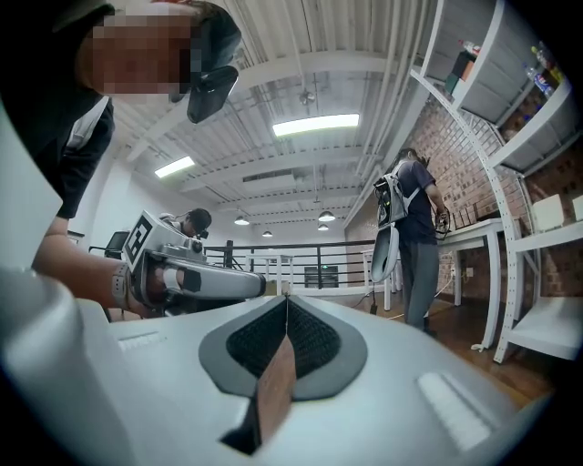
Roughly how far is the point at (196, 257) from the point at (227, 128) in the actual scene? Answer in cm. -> 295.2 cm.
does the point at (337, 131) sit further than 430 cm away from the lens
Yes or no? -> No.
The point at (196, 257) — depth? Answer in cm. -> 15.8 cm.
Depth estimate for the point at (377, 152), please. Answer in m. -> 2.188 m.
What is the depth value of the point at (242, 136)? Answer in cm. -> 229.6 cm.
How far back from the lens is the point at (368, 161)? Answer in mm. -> 2492 mm.
